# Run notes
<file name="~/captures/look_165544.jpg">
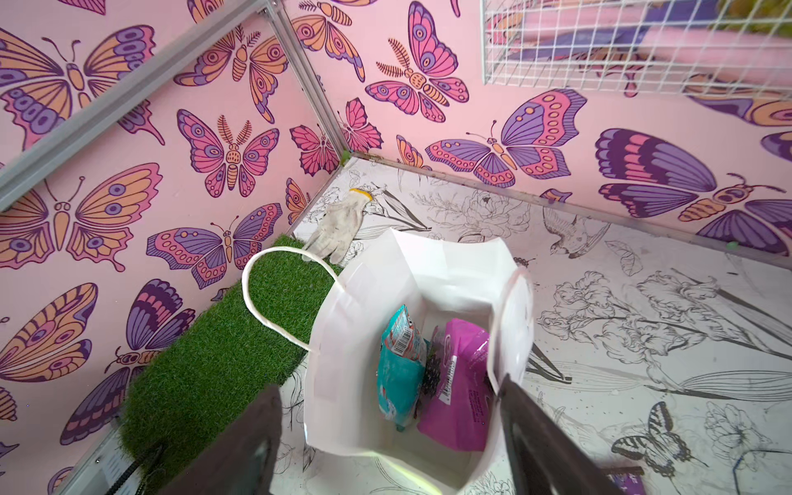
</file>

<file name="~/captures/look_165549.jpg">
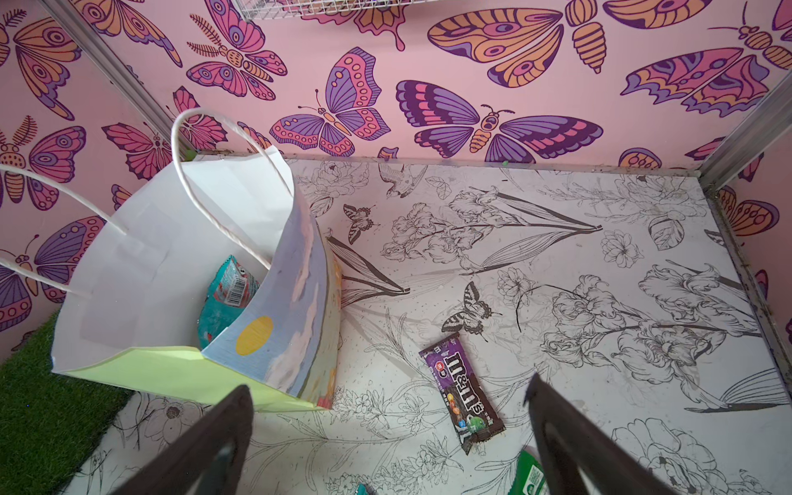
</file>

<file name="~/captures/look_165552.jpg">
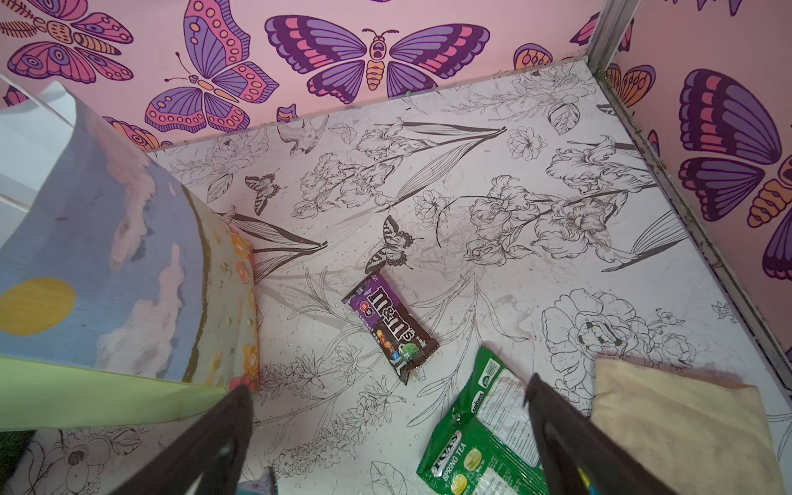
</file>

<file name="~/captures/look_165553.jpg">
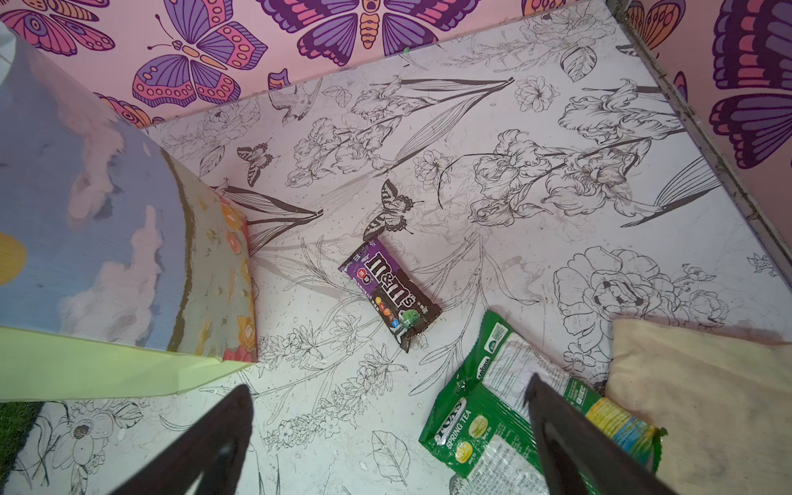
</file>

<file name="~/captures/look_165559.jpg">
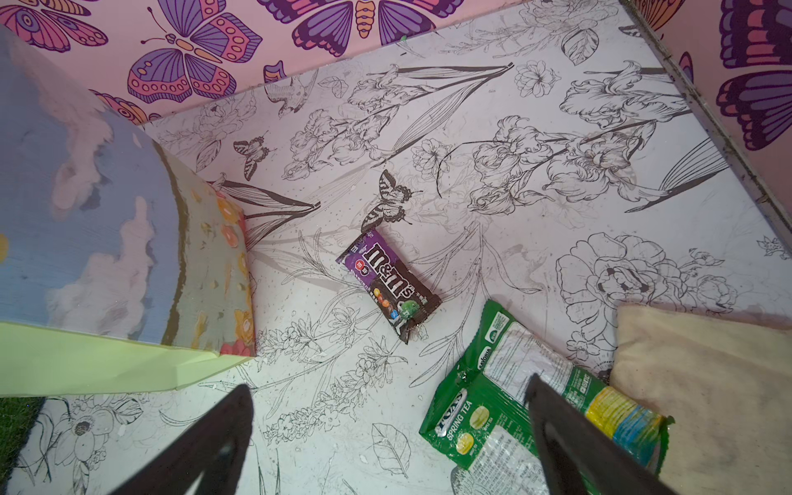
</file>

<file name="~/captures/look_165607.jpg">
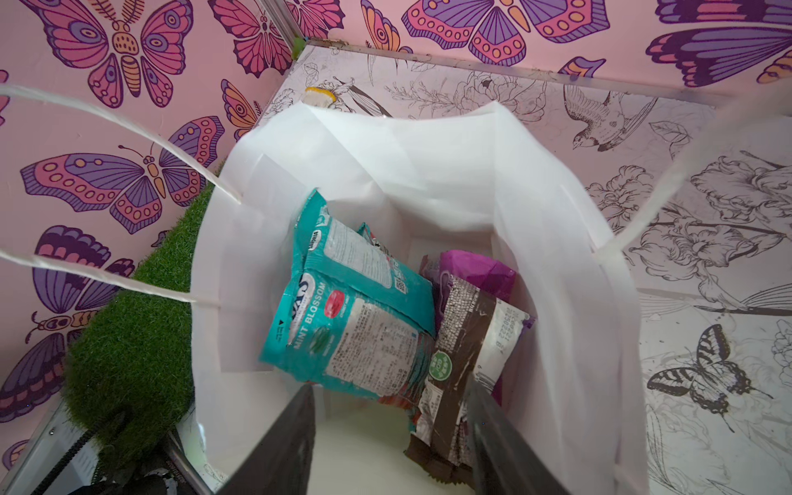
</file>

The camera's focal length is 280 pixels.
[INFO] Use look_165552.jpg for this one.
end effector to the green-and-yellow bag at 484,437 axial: 0.096 metres.
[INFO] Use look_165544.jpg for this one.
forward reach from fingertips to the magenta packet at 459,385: 0.151 metres.
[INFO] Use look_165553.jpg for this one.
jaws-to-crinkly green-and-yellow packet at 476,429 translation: Right by 0.073 metres / down by 0.151 metres / forward by 0.084 metres.
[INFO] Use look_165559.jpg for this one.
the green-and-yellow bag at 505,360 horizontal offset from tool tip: Right by 0.102 metres.
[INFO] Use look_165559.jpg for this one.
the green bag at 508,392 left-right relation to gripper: Right.
